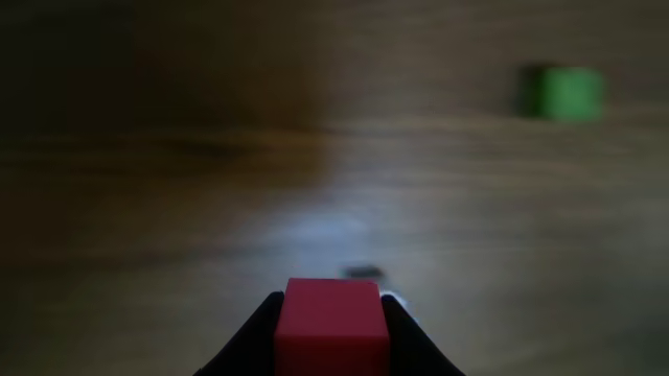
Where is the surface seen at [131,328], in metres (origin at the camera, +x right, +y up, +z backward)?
(-0.121, -0.086, -0.207)

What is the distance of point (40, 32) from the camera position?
7.08 inches

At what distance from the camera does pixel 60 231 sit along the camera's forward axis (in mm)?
196

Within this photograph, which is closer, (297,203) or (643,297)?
(297,203)

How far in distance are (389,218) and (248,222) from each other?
0.287 ft

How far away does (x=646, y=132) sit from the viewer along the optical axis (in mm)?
224

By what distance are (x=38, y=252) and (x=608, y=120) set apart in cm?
36.5

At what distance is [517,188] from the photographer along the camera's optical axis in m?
0.22

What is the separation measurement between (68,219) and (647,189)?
1.214 ft

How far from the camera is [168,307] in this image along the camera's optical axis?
207mm

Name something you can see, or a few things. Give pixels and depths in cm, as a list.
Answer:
- red cube (331,324): 7.9 cm

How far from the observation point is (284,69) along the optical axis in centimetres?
19.6

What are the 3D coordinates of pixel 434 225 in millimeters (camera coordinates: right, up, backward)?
(68, -23, -216)

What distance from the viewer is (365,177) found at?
0.21 metres

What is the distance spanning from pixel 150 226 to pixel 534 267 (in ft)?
0.81

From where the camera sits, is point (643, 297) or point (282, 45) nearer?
point (282, 45)

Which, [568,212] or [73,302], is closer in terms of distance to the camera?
[73,302]

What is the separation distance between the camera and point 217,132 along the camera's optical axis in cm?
19.7
